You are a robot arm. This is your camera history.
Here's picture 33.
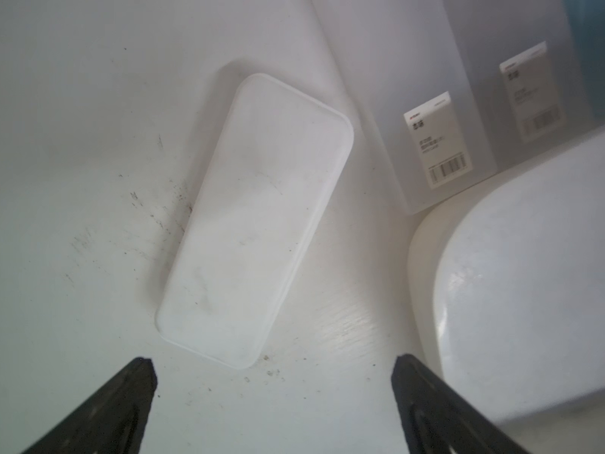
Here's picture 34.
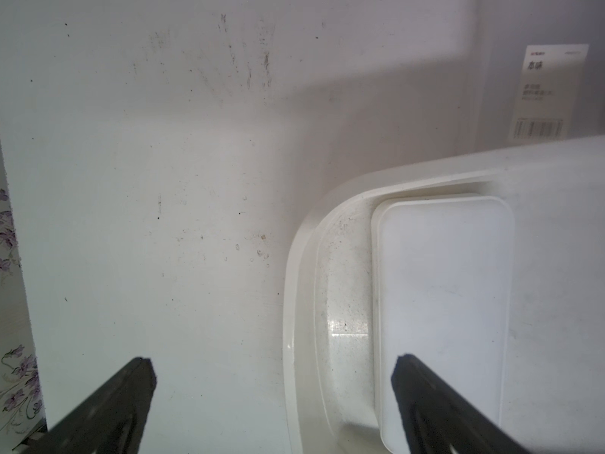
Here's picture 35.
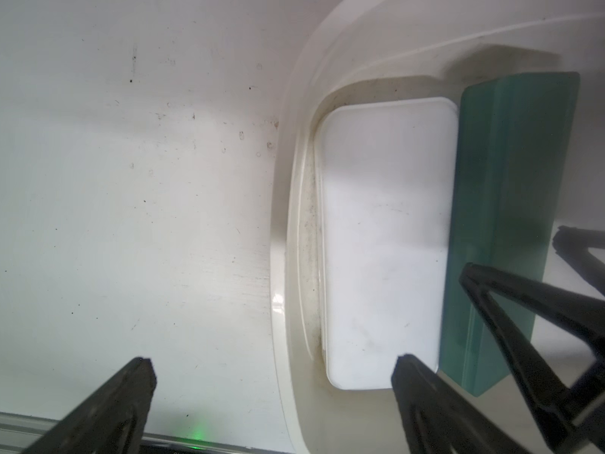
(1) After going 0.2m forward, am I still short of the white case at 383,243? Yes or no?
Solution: No.
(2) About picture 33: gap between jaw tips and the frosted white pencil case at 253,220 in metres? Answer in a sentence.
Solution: Distance is 0.107m.
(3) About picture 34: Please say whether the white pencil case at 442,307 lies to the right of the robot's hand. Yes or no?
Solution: Yes.
